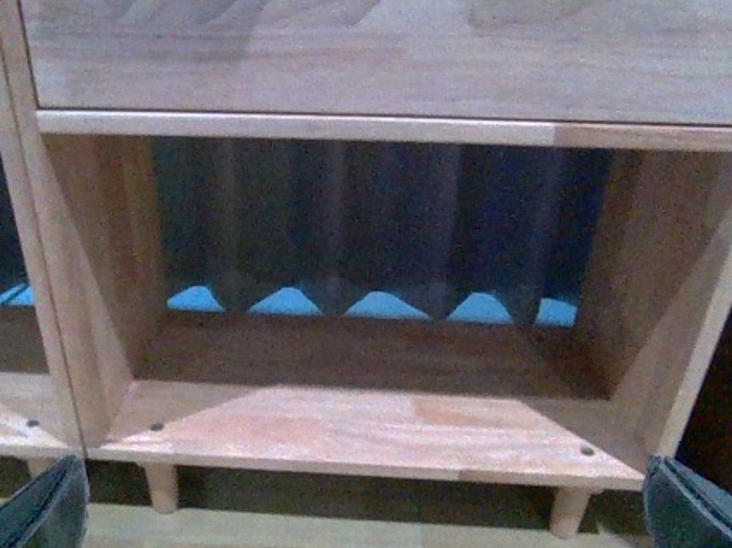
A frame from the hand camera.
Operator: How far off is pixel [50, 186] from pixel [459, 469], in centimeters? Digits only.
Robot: 47.0
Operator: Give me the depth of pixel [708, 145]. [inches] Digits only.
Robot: 20.2
